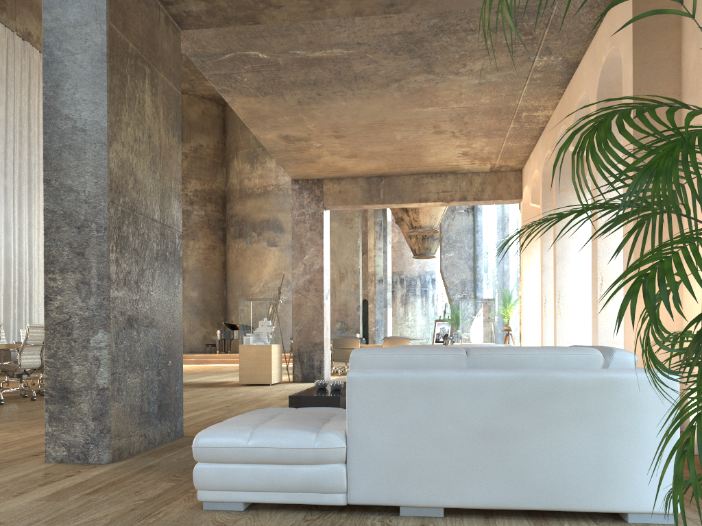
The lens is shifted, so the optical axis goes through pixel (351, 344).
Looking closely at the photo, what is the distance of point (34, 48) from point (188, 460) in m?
16.7

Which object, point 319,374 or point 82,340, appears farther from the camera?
point 319,374

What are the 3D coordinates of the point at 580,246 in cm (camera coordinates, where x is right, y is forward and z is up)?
(306, 803, 131)

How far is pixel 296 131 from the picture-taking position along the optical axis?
8837mm

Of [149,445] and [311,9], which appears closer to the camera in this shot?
[149,445]

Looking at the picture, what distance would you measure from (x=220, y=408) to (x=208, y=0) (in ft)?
13.5

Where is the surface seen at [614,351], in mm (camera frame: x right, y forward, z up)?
(1138, 2602, -29)

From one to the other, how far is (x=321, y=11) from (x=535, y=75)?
136 inches

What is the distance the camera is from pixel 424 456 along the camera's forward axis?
2540mm

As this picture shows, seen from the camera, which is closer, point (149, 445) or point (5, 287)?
point (149, 445)

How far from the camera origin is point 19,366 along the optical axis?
7.91m

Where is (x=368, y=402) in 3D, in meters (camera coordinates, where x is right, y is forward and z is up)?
(0.07, 2.57, -0.25)

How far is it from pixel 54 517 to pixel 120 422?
1.32m

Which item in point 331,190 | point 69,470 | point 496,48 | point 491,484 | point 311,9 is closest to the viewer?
point 491,484

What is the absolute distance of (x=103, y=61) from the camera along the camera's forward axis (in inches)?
147

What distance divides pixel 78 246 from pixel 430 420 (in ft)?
8.39

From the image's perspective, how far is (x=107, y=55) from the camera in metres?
3.74

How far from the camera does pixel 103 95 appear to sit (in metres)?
3.74

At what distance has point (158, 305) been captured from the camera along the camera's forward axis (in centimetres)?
441

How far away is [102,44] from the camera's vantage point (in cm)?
374

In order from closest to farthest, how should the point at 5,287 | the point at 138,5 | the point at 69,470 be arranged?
the point at 69,470 < the point at 138,5 < the point at 5,287

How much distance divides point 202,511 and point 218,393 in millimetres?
6492

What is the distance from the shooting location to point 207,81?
24.8 metres
